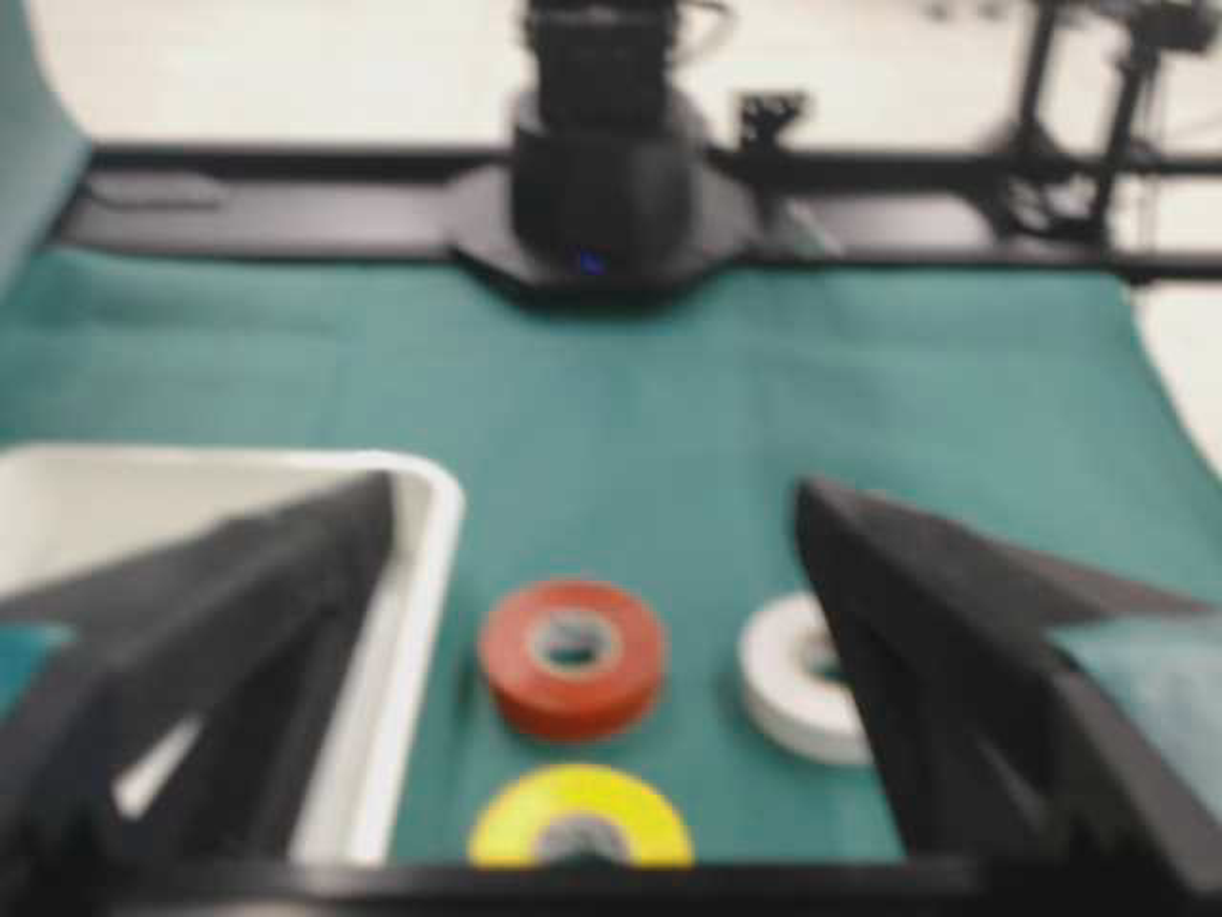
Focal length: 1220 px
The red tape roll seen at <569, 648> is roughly 7 cm across.
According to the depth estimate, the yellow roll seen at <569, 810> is 44 cm from the camera.
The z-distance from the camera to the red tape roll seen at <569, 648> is 52 cm.
